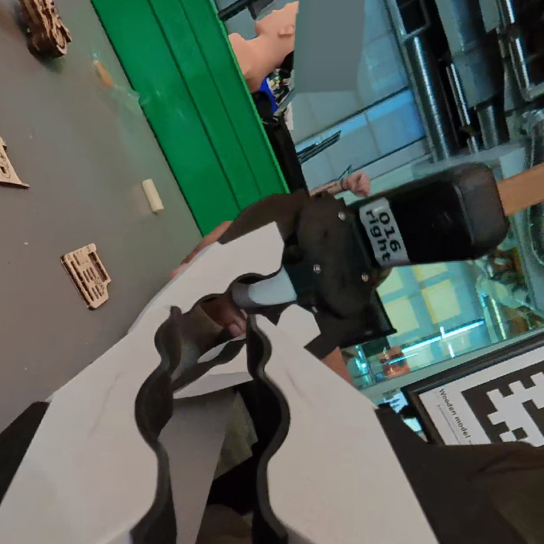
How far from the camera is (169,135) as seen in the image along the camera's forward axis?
501mm

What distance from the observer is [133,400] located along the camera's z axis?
89 mm

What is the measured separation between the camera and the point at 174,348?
109 mm

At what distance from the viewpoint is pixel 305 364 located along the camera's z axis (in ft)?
0.35

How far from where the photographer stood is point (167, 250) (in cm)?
37.9

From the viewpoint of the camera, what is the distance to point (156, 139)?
50.4 cm

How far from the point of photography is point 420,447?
8.4 centimetres

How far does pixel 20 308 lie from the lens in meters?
0.17

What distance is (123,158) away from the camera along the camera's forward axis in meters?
0.37
